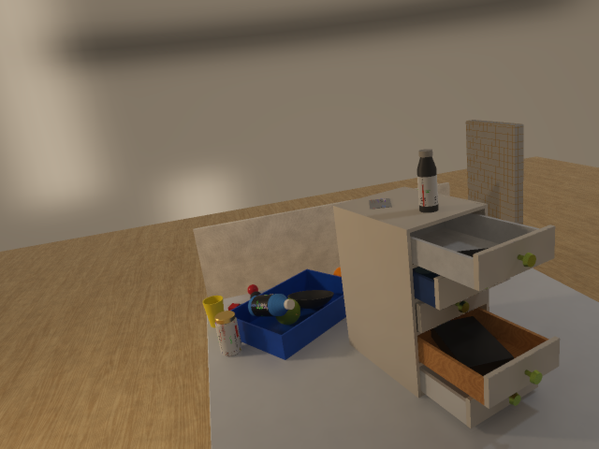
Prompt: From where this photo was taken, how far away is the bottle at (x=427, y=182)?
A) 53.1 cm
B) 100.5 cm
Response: B)

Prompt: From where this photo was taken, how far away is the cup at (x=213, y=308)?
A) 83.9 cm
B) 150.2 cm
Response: B)

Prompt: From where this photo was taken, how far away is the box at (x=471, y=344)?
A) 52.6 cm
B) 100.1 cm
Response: B)

